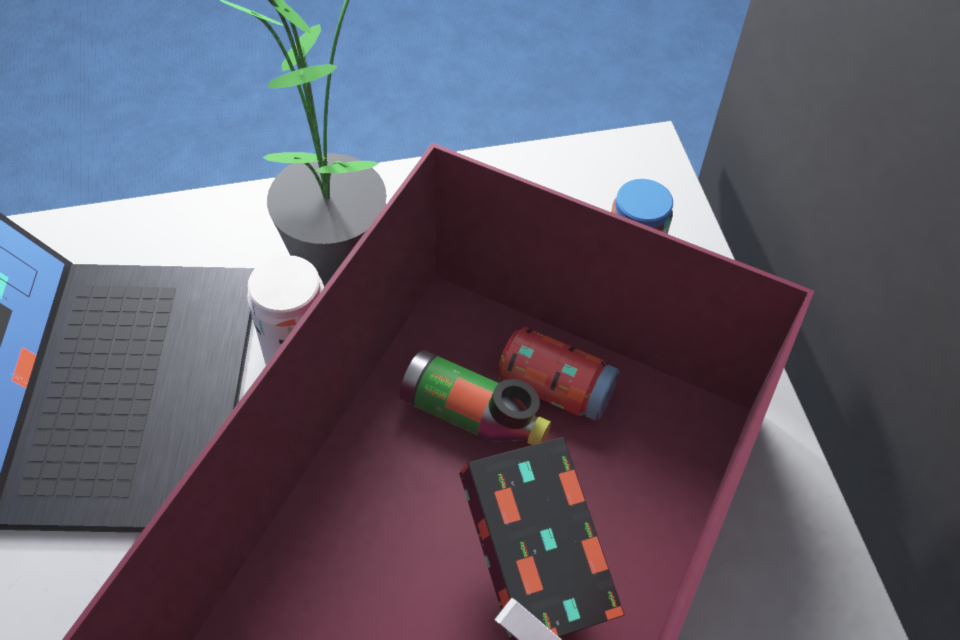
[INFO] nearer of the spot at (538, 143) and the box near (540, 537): the box near (540, 537)
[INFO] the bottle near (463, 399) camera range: 104.9 cm
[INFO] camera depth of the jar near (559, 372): 106.4 cm
